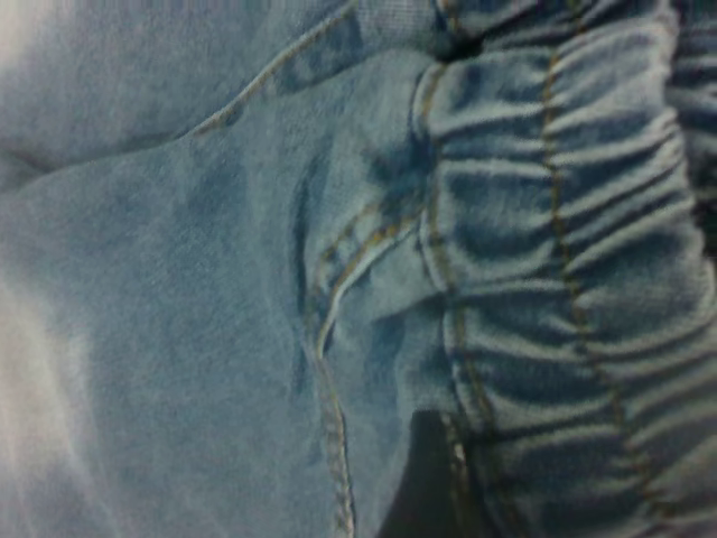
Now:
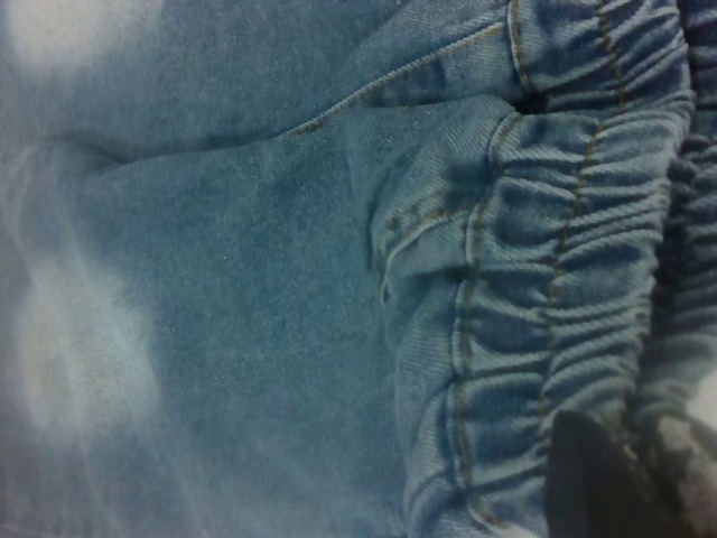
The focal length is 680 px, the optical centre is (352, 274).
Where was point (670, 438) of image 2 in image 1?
moved
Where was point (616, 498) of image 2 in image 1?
on the gripper
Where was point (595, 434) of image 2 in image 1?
on the gripper
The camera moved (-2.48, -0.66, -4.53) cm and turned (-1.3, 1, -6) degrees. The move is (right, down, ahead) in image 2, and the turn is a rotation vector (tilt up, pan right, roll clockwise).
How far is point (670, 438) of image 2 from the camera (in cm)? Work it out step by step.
In image 1: it moved, so can't triangulate
Depth ~ 11.6 cm
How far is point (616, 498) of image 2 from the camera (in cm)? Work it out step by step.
In image 1: it moves with the camera, so can't triangulate
Depth ~ 9.3 cm
